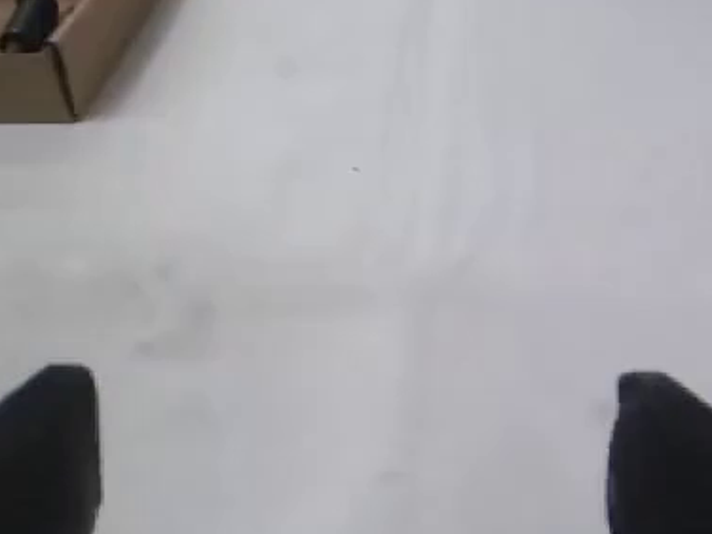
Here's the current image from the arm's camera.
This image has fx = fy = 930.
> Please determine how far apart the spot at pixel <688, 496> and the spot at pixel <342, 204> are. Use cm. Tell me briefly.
That's roughly 25.9 cm.
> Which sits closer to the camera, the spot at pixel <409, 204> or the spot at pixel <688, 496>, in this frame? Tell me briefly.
the spot at pixel <688, 496>
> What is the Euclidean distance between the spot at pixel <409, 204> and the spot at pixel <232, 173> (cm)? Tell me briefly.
Best guess: 7.5 cm.
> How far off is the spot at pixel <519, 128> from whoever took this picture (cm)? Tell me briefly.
37.4 cm, roughly.
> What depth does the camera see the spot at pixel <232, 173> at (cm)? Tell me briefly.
That's 37.2 cm.
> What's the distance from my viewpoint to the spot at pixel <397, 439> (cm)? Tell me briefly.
27.3 cm from the camera.
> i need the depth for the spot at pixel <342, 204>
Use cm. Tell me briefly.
The depth is 35.2 cm.
